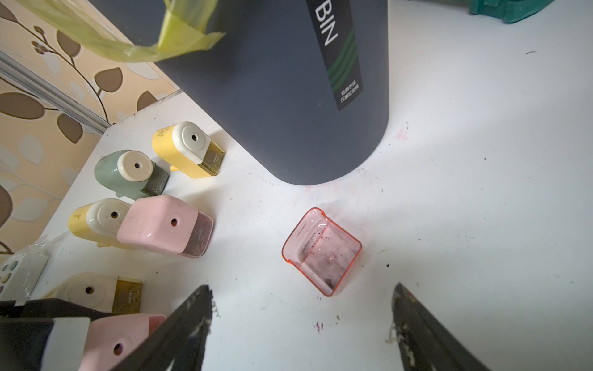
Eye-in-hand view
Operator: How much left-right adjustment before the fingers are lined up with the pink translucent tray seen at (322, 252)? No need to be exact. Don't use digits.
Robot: Right twenty millimetres.
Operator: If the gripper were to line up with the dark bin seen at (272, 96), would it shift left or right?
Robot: Left.
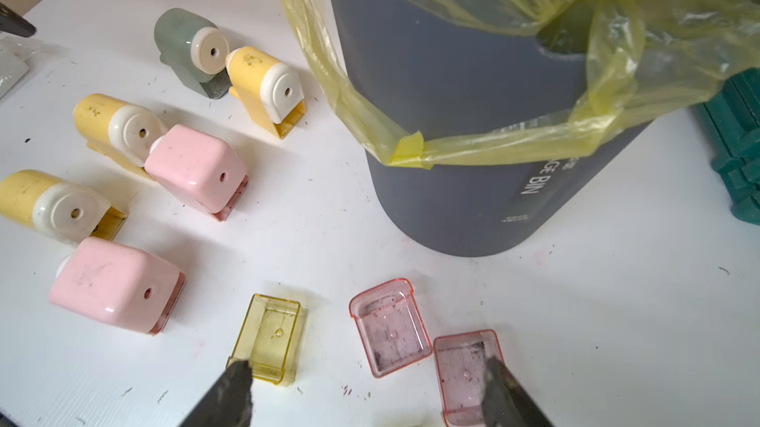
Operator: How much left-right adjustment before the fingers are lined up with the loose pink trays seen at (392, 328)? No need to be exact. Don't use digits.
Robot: Right twenty millimetres.
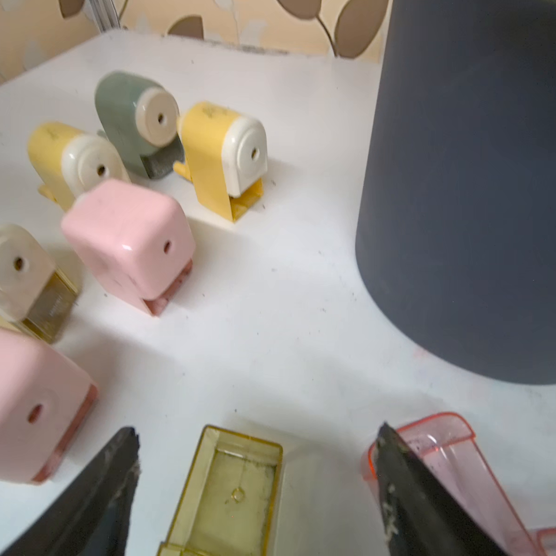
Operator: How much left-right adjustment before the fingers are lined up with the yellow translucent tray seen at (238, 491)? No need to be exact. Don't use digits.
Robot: Left eleven millimetres.
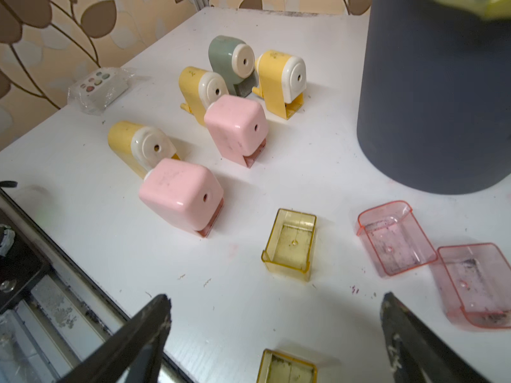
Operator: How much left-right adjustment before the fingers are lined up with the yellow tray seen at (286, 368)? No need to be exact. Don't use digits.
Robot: Right nine millimetres.
